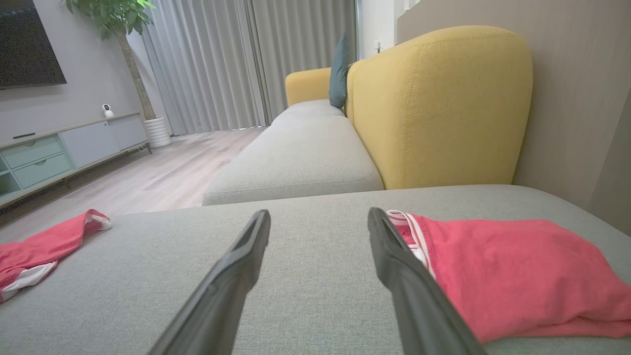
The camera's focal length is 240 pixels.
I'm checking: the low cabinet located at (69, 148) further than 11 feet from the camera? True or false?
false
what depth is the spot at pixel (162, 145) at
The spot at pixel (162, 145) sits about 10.6 feet away.
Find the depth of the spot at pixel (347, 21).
Roughly 10.5 feet.
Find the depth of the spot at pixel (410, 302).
0.2 feet, roughly.
